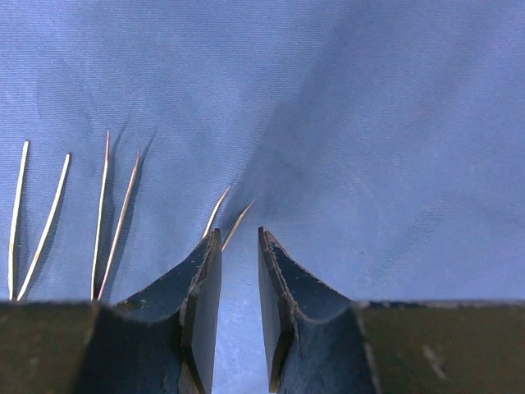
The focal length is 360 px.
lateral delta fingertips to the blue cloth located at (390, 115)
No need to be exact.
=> right by 0.06 m
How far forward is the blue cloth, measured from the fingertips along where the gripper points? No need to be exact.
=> 0.04 m
